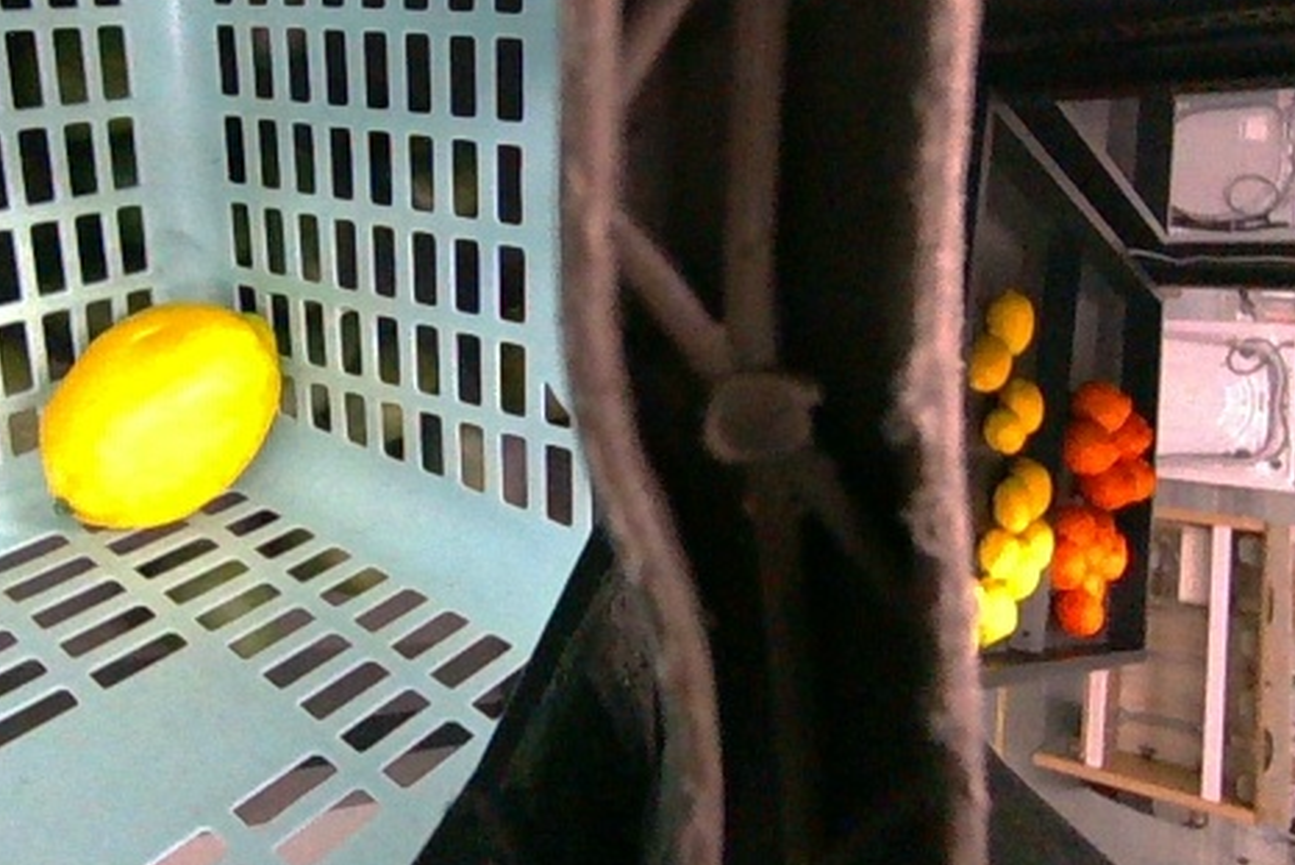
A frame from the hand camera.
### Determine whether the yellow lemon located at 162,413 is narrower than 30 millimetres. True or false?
False

